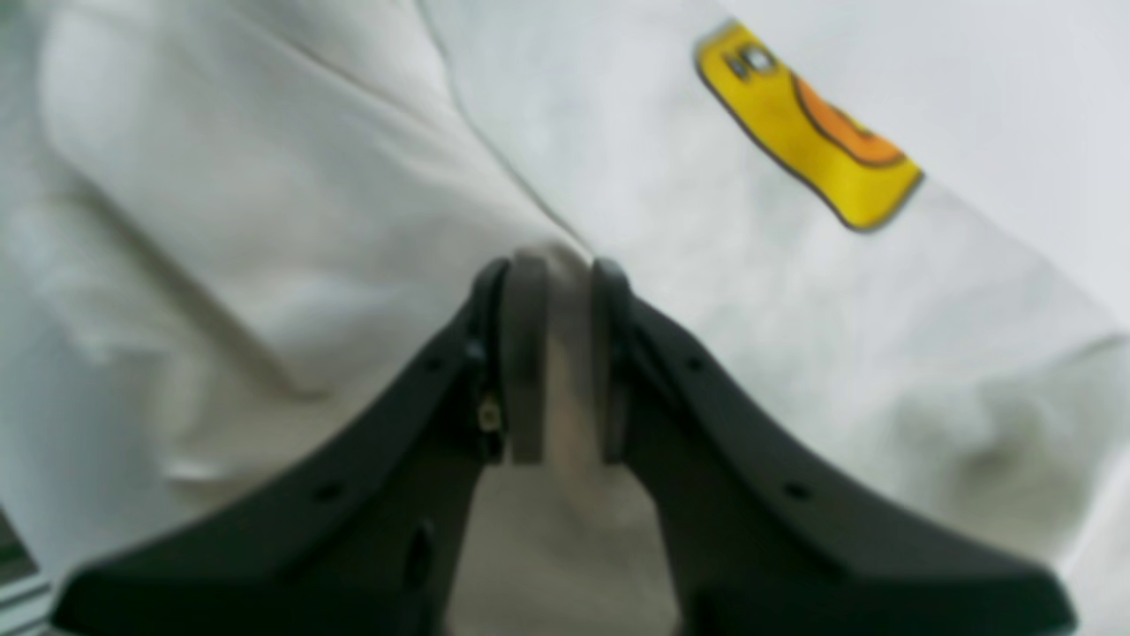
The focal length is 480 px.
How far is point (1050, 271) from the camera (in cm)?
14.4
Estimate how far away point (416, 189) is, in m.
0.139
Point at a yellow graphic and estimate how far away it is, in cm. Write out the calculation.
Pixel: (853, 166)
Opposite edges: (710, 39), (897, 209)
Size in pixels = sqrt((897 - 710)**2 + (209 - 39)**2) = 253 px
Real size ~ 7.9 cm
Depth = focal length * real size / size in pixels = 480 * 7.9 / 253 = 15.0 cm
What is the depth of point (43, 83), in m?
0.146
